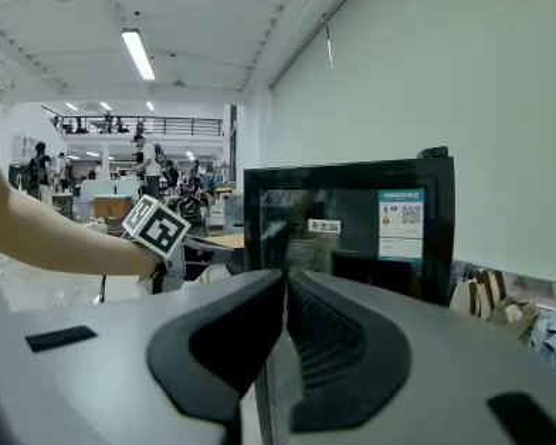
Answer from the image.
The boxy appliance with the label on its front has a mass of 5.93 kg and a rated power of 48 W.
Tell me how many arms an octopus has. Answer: An octopus has eight arms.
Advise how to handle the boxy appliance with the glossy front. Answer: Move it gently and avoid knocking the front.
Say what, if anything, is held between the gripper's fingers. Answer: The gripper doesn't appear to be holding anything.
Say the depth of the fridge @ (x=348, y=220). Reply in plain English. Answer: The fridge @ (x=348, y=220) sits about 13.2 inches away.
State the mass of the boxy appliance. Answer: 5.93 kg
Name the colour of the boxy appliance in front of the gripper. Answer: Black.
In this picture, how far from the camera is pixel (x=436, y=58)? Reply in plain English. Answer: Roughly 26.6 inches from the viewpoint.
